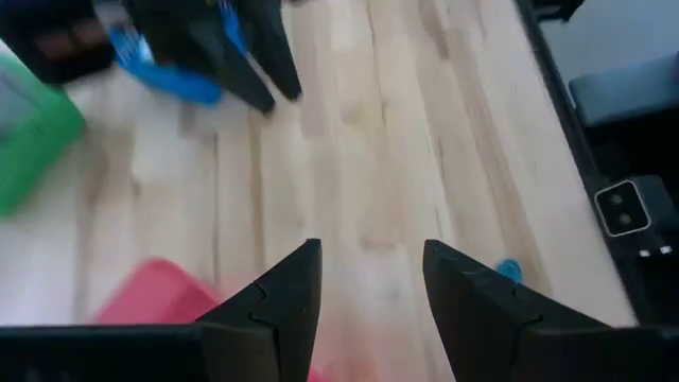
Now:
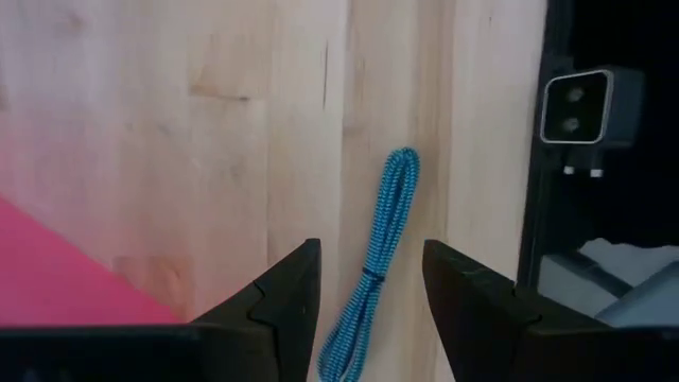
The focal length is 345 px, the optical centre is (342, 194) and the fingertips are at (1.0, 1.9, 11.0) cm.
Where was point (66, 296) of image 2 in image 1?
out of view
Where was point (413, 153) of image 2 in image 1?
[513, 261]
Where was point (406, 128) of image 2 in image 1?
[502, 245]
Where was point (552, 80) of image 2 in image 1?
[597, 193]
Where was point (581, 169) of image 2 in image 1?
[653, 249]
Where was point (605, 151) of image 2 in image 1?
[661, 230]
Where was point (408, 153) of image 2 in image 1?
[509, 262]
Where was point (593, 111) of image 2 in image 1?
[635, 207]
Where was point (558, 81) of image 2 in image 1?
[601, 193]
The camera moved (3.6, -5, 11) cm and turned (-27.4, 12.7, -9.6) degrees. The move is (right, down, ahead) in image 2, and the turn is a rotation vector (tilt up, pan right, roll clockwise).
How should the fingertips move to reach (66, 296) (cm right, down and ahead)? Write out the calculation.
Same point in image 1: out of view, so can't triangulate
Depth ≈ 19.1 cm
Right of the camera ≈ -15.5 cm
Down from the camera ≈ 5.8 cm
Offset = (right, down, depth) - fingertips = (-15.5, 5.8, 19.1) - (1.0, 1.9, 11.0) = (-16.5, 3.9, 8.1) cm
Would the fingertips close on that exact spot? no
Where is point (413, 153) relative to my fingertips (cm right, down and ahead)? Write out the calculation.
Same point in image 1: (513, 261)
Lens distortion: small
With the camera's turn undone = (513, 261) rotated by (27.4, -12.7, 9.6) degrees = (427, 114)
Shift in y = 114 - 153 = -39 px
Pixels from centre = 114 - 194 = -80 px
Depth = (focal length * move down - pixels from centre * move ahead) / shift = (345 * (-5) - (-80) * 11) / (-39) = (-1725 - (-880)) / (-39) = -845 / (-39) = 21.7 cm
Right of the camera = (x - centre x) * depth / focal length = (413 - 342) * 21.7 / 345 = 4.5 cm
Down from the camera = (y - centre y) * depth / focal length = (153 - 194) * 21.7 / 345 = -2.6 cm
Offset = (right, down, depth) - fingertips = (4.5, -2.6, 21.7) - (1.0, 1.9, 11.0) = (3.5, -4.5, 10.7) cm
Would the fingertips close on that exact spot? no
